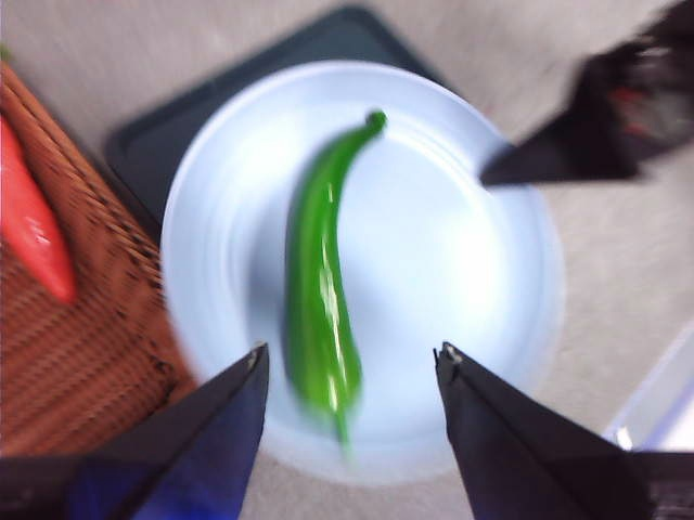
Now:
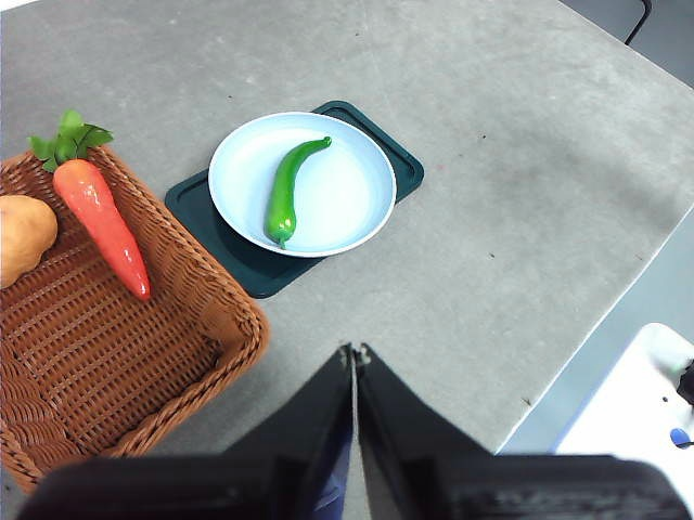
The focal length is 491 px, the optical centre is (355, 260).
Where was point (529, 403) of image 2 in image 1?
hidden
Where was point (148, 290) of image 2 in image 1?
[72, 292]
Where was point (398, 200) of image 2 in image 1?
hidden
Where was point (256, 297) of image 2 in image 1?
hidden
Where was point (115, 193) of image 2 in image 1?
[22, 141]
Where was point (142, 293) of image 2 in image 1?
[61, 294]
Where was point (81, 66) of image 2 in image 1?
out of view
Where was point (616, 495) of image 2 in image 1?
on the gripper
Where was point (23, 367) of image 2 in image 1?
out of view
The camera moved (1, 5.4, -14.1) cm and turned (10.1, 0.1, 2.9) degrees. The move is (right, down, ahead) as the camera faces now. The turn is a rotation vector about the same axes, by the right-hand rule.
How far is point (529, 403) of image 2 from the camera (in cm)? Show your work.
Same point in image 1: hidden, so can't triangulate
Depth by eye ≈ 46.7 cm
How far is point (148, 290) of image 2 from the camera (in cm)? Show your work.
Same point in image 1: (72, 292)
Lens distortion: small
Corrected for the turn = (72, 292) rotated by (-10.1, -0.1, -2.9) degrees = (67, 396)
Shift in y = 396 − 290 = 106 px
Pixels from centre = 396 − 260 = 136 px
Depth = (focal length × move down − pixels from centre × move ahead) / shift = (491 × 5.4 − 136 × (-14.1)) / 106 = (2651.4 − (-1917.6)) / 106 = 4569 / 106 = 43.1 cm
